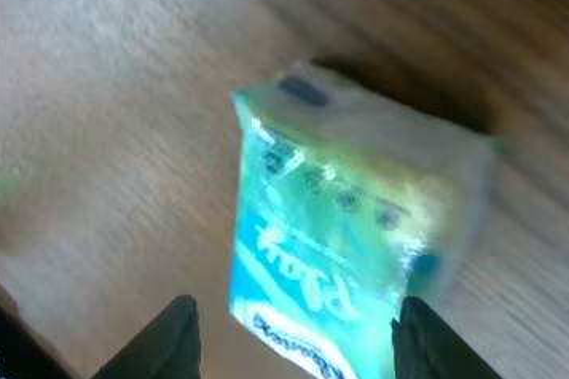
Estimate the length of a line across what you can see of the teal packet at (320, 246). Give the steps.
Real size ≈ 6.0 cm
Endpoints: (276, 351), (383, 99)
Apparent size = √((383 − 276)² + (351 − 99)²) = 274 px
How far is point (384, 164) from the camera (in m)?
0.09
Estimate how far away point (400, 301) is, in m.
0.09
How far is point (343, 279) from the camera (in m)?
0.10
